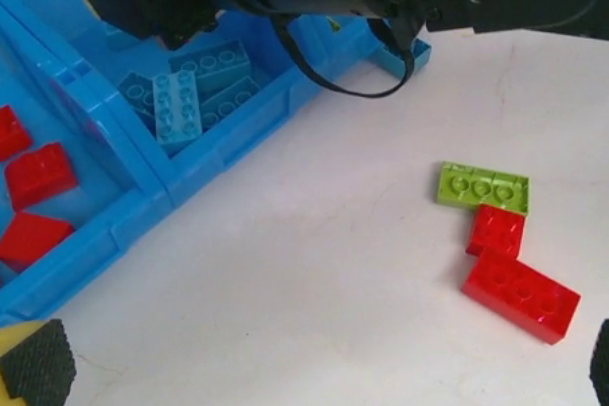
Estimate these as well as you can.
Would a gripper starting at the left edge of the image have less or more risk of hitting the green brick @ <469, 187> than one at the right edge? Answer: Less
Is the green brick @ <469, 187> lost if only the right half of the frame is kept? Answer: No
